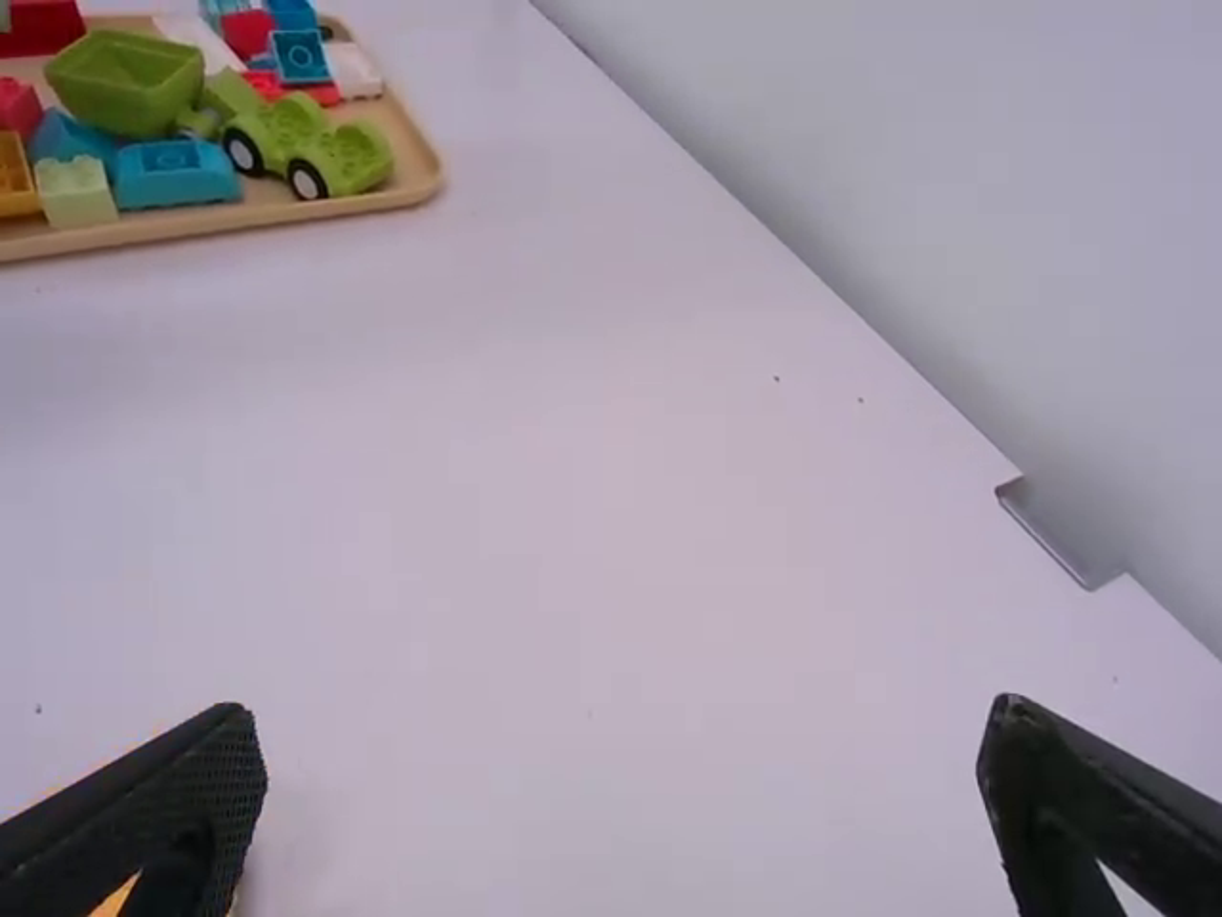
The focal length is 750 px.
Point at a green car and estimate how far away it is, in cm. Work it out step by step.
Location: (287, 138)
Endpoints: (235, 117), (382, 181)
Apparent span = √((382 − 235)² + (181 − 117)²) = 160 px
True span ≈ 9.0 cm
Depth = focal length × true span ÷ apparent span = 750 × 9.0 ÷ 160 = 42.2 cm
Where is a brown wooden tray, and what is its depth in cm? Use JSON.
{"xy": [270, 205], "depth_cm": 42.8}
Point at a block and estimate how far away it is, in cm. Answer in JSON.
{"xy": [73, 191], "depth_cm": 38.1}
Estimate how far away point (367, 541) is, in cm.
30.8
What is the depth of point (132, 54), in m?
0.447
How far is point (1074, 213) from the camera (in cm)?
36.4
